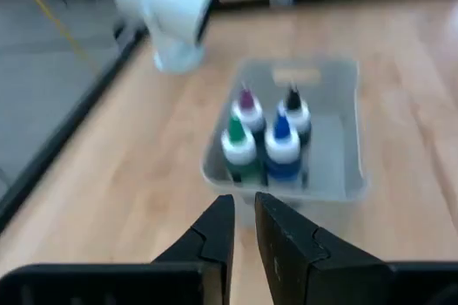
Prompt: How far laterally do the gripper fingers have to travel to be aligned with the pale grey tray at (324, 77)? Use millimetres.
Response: 121 mm to the right

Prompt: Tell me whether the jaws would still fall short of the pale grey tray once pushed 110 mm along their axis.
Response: yes

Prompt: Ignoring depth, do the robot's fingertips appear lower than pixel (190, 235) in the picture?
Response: no

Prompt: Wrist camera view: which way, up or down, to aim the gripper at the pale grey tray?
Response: up

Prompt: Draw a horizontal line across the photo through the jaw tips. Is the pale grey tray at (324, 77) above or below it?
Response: above

